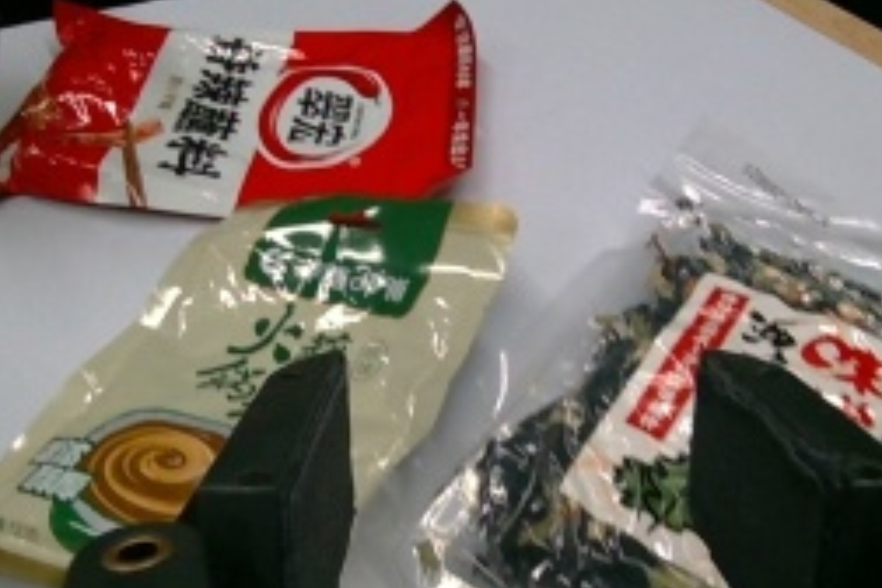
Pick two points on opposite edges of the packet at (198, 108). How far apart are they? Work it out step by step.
Real size ≈ 20.0 cm
Edges: (19, 108), (474, 108)
Size in the image = 474 - 19 = 455 px
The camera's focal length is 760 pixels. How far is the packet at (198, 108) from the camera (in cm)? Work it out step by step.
Depth = focal length × real size / size in the image = 760 × 20.0 / 455 = 33.4 cm
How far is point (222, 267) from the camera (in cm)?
29.1
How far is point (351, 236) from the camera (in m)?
0.285
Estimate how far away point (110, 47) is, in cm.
37.0
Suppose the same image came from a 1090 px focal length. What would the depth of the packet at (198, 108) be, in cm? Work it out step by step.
Depth = focal length × real size / size in the image = 1090 × 20.0 / 455 = 47.9 cm
